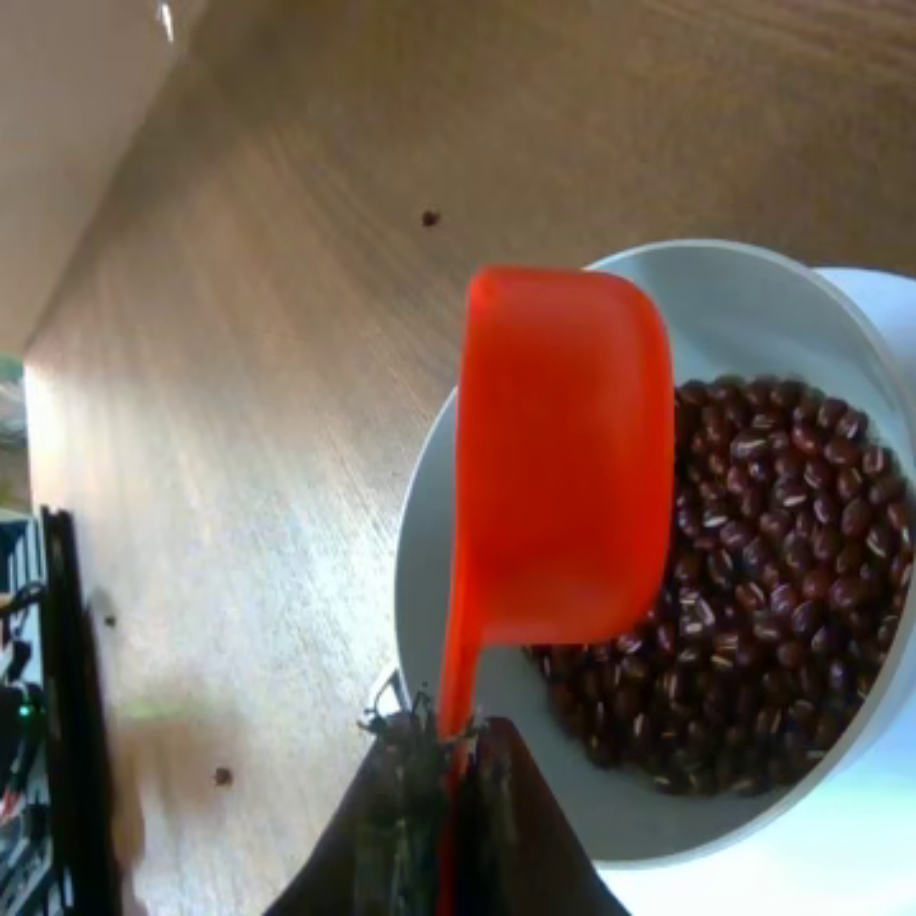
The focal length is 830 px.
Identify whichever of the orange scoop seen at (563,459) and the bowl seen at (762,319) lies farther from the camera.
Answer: the bowl
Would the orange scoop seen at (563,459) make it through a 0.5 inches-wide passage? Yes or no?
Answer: no
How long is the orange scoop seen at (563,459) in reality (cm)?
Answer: 4.8 centimeters
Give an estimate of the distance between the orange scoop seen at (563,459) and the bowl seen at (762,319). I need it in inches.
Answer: 3.6 inches
